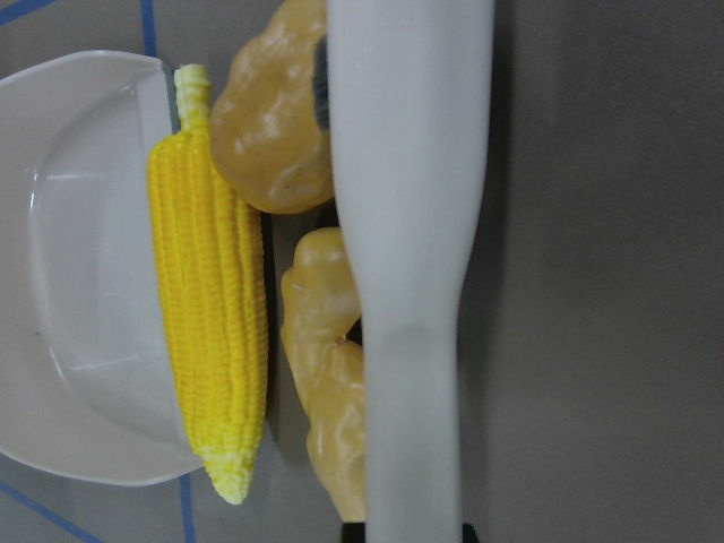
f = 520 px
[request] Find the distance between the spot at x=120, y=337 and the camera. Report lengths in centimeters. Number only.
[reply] 33.5
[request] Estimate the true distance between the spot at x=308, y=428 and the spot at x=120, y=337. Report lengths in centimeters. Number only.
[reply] 15.0
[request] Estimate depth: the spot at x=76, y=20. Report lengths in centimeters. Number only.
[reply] 32.2
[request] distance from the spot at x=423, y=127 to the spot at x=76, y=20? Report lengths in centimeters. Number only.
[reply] 30.5
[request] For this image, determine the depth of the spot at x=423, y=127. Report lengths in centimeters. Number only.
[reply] 11.9
